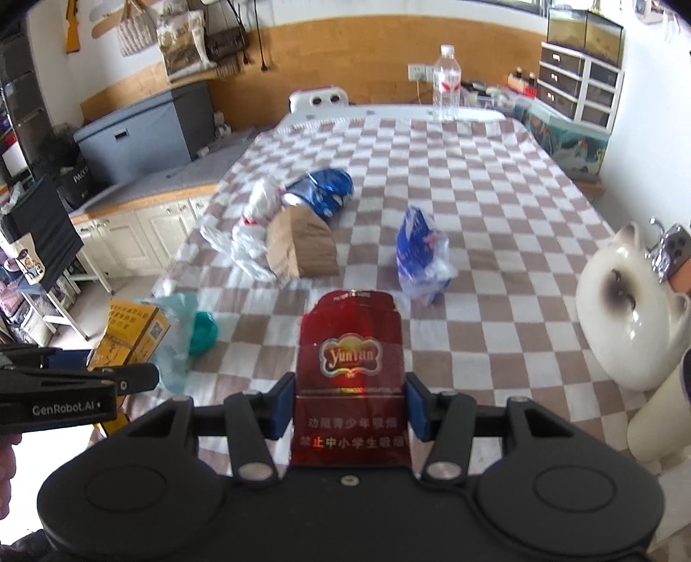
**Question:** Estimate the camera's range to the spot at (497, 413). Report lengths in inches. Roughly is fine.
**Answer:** 3 in

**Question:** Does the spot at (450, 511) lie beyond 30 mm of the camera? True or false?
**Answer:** true

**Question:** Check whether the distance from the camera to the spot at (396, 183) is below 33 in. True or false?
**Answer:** true

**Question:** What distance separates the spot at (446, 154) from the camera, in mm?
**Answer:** 573 mm

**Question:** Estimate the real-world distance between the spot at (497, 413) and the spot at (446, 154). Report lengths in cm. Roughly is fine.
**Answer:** 60 cm

